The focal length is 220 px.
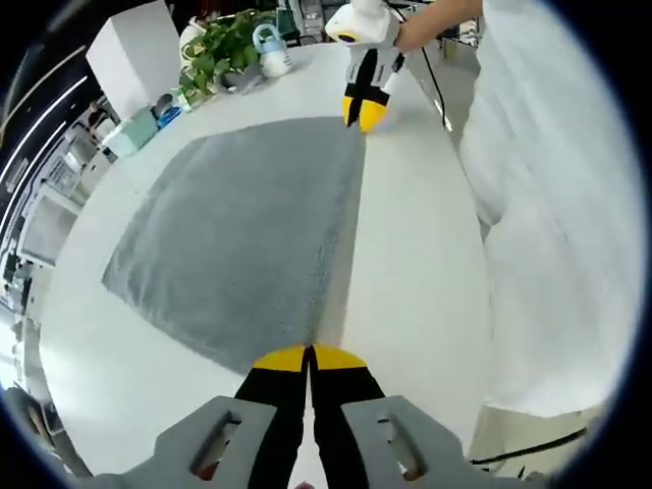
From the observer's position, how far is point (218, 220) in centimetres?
22.2

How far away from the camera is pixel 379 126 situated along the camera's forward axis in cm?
27.2

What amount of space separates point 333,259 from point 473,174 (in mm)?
194

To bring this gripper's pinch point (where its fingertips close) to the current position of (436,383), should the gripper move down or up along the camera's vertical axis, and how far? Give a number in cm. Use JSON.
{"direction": "down", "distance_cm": 4.7}

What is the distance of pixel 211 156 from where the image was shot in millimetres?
306

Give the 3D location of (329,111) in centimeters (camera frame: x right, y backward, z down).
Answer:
(2.1, -31.9, -23.4)

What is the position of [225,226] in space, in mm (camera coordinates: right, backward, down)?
(-98, -216, -22)

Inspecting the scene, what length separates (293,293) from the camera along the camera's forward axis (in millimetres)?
168

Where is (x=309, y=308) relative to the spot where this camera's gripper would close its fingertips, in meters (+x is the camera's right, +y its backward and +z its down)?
(-0.004, -0.036, -0.004)

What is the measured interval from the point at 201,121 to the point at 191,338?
545mm

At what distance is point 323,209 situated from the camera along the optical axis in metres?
0.205

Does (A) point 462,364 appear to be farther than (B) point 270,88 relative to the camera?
No

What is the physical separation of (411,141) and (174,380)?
0.390m

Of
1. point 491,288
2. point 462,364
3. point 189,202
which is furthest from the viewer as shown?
point 189,202

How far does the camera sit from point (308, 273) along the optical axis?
17.5cm

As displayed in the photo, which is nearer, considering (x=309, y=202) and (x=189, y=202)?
(x=309, y=202)

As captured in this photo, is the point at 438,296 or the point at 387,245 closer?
the point at 438,296

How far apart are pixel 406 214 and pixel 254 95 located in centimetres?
53.7

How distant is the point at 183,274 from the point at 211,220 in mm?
69

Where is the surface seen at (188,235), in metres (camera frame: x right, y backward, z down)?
(-0.150, -0.221, -0.014)

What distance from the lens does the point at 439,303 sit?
0.472 feet

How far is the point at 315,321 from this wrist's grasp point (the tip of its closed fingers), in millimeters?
31

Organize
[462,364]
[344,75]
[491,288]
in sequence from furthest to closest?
[344,75], [491,288], [462,364]

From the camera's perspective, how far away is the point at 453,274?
0.152m

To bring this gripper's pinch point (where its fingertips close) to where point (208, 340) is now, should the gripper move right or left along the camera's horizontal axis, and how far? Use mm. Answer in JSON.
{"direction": "left", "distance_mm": 91}

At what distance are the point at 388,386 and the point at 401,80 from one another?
1.959 ft

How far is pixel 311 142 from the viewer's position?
26.8 centimetres
